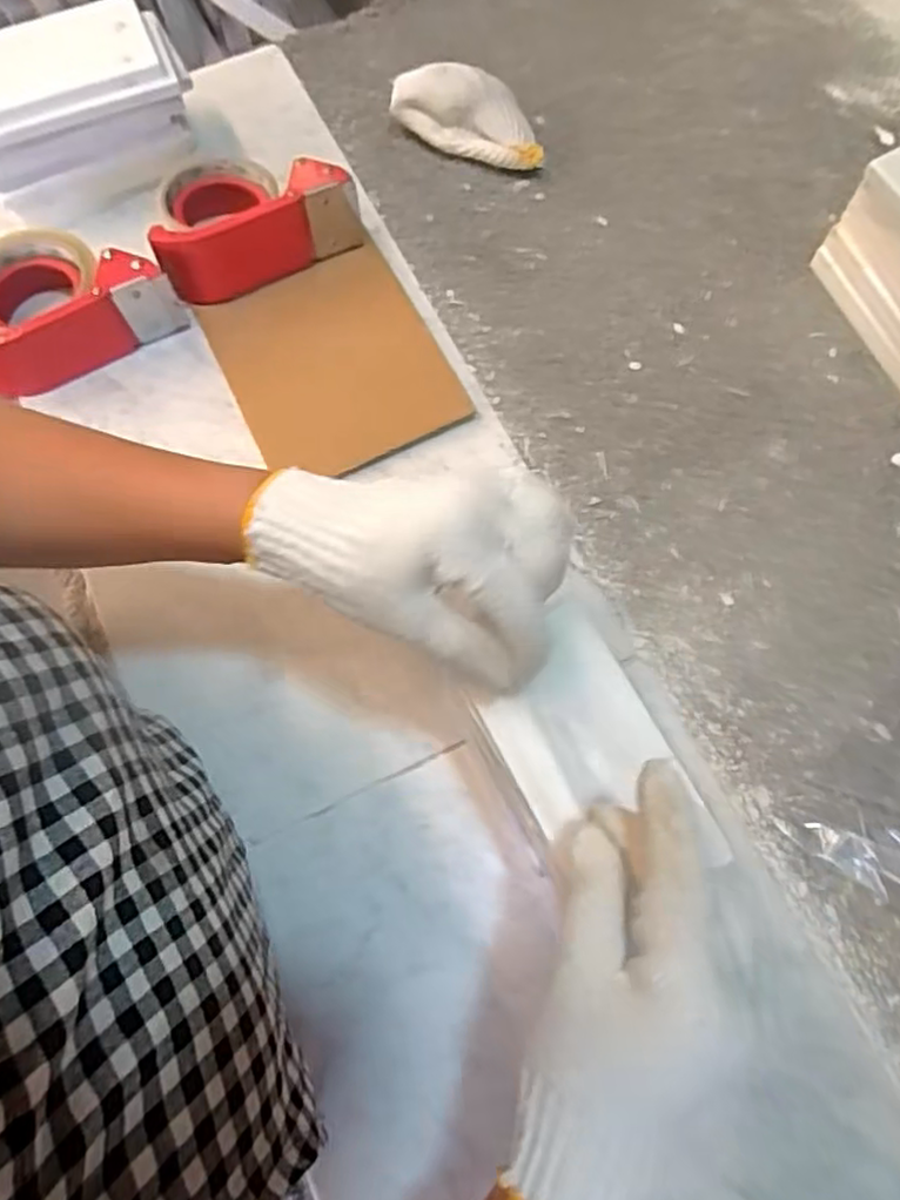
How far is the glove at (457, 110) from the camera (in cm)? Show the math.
Endpoints: (389, 107), (543, 151)
Actual size ~ 12.9 cm
Apparent size = sqrt((543 - 389)**2 + (151 - 107)**2) = 160 px
Focal length ~ 770 px
Depth = focal length * actual size / apparent size = 770 * 12.9 / 160 = 62.1 cm
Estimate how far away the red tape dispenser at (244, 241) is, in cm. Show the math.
Endpoints: (165, 273), (356, 191)
Actual size ~ 15.4 cm
Apparent size = sqrt((356 - 165)**2 + (273 - 191)**2) = 208 px
Depth = focal length * actual size / apparent size = 770 * 15.4 / 208 = 57.0 cm
